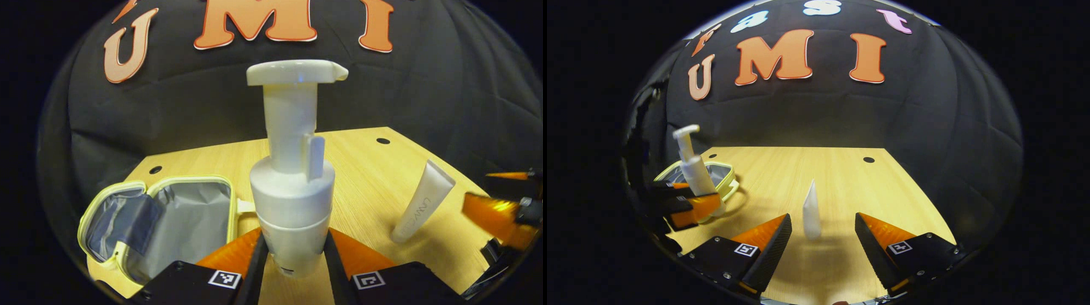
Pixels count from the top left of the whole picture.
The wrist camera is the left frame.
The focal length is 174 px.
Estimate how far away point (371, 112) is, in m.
0.690
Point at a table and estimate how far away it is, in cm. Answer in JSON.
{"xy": [363, 176], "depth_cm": 45.0}
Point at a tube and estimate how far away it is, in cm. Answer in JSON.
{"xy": [422, 201], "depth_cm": 19.2}
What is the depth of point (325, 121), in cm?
67.9
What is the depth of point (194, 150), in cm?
62.7
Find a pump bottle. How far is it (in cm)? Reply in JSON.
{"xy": [292, 188], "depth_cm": 7.8}
